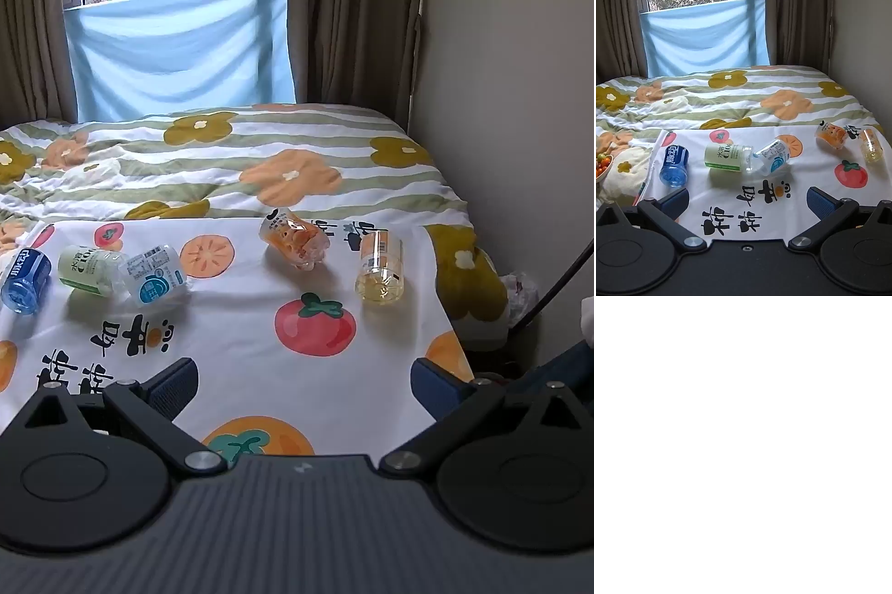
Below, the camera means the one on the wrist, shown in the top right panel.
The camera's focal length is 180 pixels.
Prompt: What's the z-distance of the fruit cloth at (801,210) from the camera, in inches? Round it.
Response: 14 in.

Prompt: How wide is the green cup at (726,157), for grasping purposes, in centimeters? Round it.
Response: 6 cm.

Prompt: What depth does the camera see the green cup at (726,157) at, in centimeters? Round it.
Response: 40 cm.

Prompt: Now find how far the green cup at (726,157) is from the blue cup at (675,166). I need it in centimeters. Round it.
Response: 12 cm.

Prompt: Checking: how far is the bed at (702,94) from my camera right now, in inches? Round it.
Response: 42 in.

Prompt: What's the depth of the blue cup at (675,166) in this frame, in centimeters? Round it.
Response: 38 cm.

